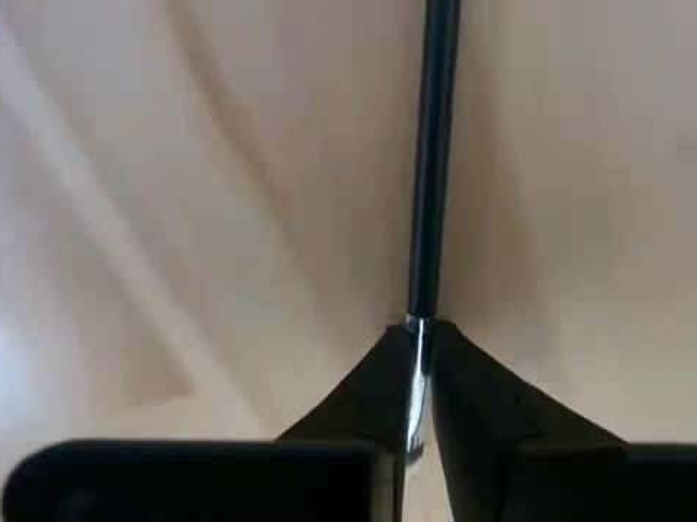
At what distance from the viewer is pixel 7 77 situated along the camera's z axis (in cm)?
9.5

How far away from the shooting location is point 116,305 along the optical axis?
0.384 feet

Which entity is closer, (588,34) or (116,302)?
(588,34)

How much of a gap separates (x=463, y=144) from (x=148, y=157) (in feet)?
0.201

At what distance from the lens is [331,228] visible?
0.094 metres

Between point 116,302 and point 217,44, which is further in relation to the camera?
point 116,302

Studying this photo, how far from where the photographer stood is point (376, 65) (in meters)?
0.078

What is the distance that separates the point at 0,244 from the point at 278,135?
0.253 feet

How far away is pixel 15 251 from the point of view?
0.116 m

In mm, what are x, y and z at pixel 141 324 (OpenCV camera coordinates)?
(-50, 16, 118)

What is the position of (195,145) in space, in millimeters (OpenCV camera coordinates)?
(-29, -22, 92)

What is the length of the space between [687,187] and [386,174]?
0.051m

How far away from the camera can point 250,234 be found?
9.9 centimetres

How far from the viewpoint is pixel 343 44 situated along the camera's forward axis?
3.05 inches

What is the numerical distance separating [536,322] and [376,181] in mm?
43

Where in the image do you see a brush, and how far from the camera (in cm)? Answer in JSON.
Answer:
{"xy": [429, 161], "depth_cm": 8.2}

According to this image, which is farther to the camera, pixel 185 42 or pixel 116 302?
pixel 116 302

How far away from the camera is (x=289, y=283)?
103mm
